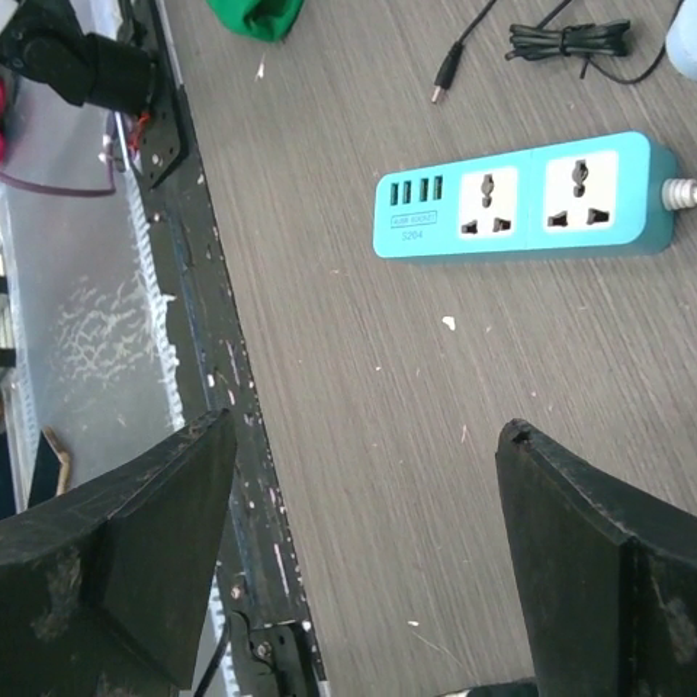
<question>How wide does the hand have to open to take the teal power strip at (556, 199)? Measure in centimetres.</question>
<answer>~5.0 cm</answer>
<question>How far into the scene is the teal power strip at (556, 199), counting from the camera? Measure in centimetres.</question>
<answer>~29.0 cm</answer>
